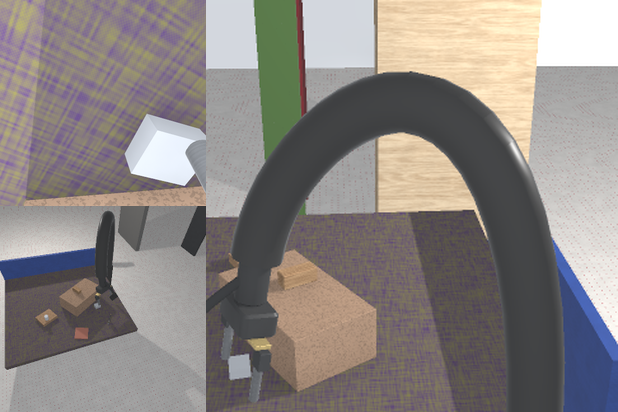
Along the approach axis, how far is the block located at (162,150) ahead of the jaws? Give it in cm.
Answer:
about 1.0 cm
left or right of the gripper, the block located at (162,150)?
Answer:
right
